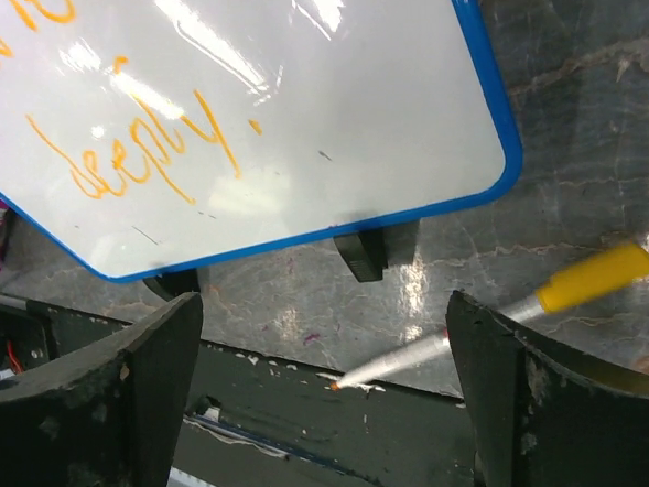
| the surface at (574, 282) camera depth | 6.8 inches |
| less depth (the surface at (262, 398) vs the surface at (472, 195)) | the surface at (472, 195) |
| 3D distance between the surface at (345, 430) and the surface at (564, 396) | 7.9 inches |
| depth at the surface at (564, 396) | 3.0 inches |
